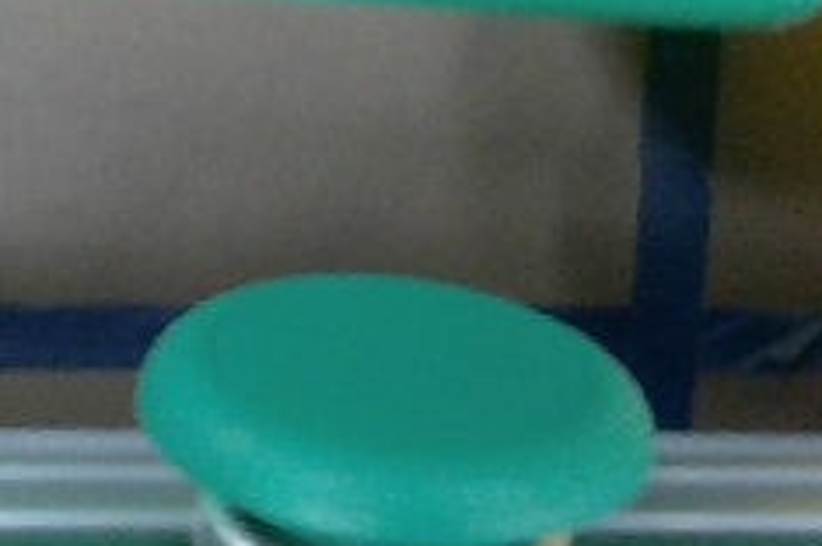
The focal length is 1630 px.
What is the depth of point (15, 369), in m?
0.23
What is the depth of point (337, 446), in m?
0.13
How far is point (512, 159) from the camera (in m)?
0.22
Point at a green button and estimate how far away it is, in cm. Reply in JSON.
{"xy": [404, 421], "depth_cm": 13.0}
